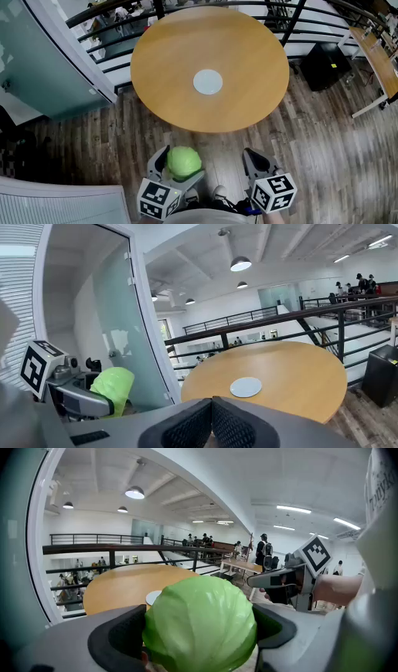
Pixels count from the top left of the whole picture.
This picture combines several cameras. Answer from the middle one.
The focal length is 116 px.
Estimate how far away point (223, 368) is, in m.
0.80
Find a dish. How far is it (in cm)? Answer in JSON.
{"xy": [245, 386], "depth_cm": 52.9}
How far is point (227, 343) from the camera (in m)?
1.28
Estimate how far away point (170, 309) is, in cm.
596.1
